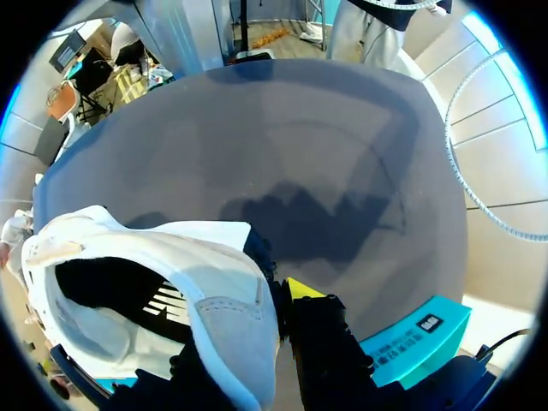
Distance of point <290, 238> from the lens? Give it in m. ~0.281 meters
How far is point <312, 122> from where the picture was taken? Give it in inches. ~11.6 inches
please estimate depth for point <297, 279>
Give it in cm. ~27.8 centimeters
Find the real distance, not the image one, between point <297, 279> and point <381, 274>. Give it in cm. ~17.0 centimeters
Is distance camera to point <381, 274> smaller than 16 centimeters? no
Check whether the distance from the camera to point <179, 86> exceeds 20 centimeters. yes
